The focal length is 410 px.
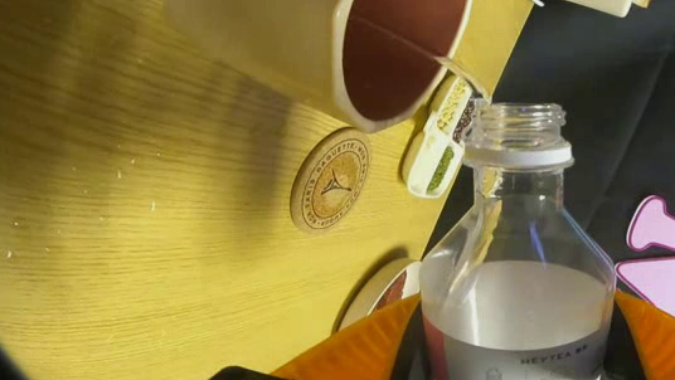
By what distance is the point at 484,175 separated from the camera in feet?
0.35

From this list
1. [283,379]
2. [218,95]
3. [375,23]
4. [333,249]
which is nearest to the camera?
[283,379]

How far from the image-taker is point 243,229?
0.24 metres

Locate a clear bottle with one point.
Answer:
(515, 285)

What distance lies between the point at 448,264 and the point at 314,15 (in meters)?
0.08

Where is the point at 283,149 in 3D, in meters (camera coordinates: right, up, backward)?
(-0.032, 0.025, -0.239)

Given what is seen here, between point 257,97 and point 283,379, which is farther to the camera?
point 257,97

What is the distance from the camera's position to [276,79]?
0.11 metres

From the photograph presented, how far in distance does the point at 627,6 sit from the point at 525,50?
286 millimetres

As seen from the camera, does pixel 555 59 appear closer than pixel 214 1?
No

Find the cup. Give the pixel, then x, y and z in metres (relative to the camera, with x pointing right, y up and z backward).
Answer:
(325, 3), at (-0.006, 0.045, -0.082)

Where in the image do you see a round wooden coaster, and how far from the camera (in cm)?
(330, 179), 27.9 cm

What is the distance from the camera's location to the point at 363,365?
10.7 cm

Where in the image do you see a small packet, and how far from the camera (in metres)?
[442,140], 0.391 metres

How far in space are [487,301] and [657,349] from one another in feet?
0.17

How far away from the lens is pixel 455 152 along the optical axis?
0.44m

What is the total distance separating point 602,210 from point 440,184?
0.38 meters

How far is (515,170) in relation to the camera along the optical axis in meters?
0.10

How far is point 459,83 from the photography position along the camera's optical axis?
38.2cm

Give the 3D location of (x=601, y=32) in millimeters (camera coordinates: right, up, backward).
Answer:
(449, 323, -566)

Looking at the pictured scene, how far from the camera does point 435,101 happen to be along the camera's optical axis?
0.37m
